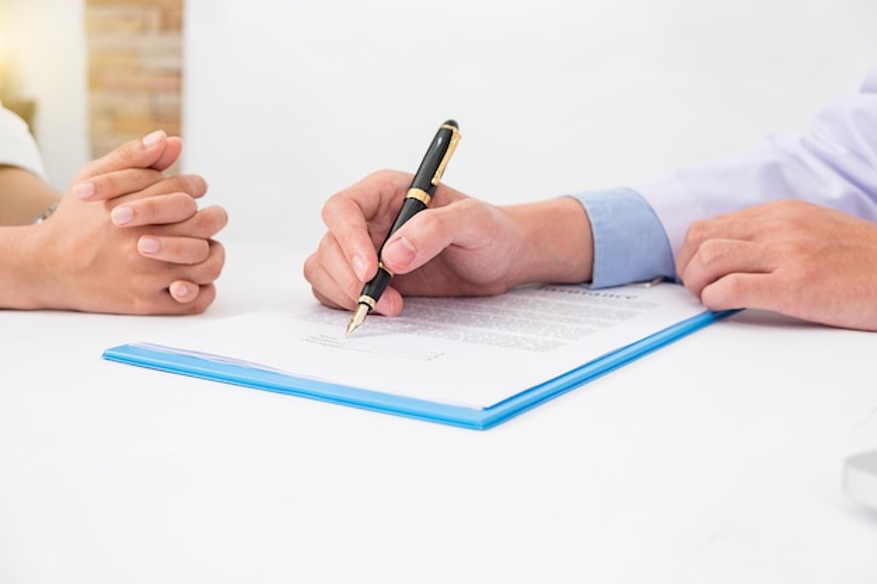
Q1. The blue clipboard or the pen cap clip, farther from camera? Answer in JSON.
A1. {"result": "pen cap clip"}

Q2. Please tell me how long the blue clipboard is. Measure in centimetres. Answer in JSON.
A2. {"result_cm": 31.4}

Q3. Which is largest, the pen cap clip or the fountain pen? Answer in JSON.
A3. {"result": "fountain pen"}

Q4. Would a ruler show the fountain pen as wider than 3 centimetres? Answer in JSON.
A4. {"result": false}

